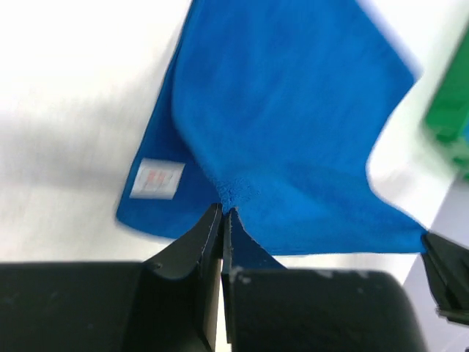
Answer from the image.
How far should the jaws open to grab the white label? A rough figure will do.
About 35 mm across.
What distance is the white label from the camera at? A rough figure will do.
About 231 mm.
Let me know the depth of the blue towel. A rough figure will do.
Around 274 mm.
